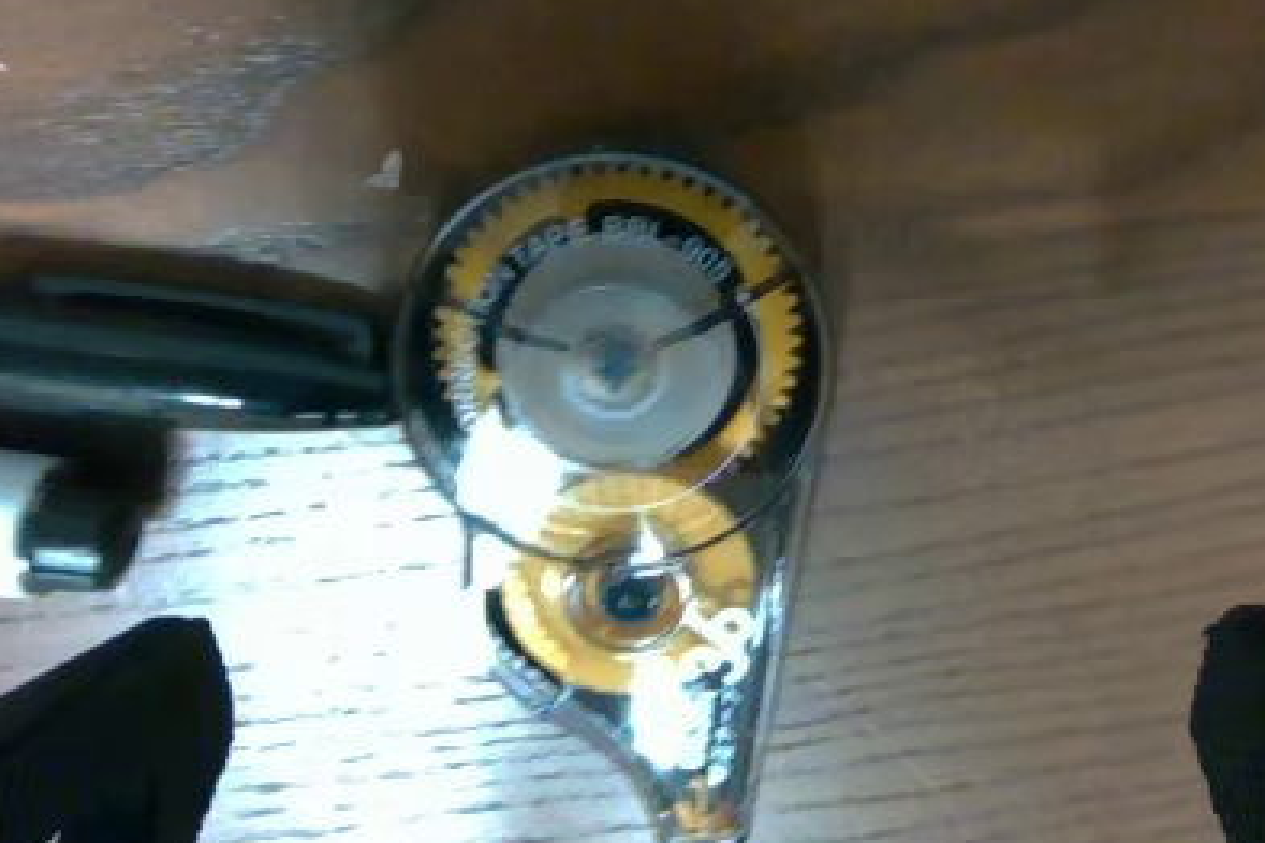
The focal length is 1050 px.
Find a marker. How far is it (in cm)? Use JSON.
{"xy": [59, 345], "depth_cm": 11.1}
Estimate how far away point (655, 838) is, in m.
0.131
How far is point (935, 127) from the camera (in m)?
0.118
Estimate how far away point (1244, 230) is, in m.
0.123
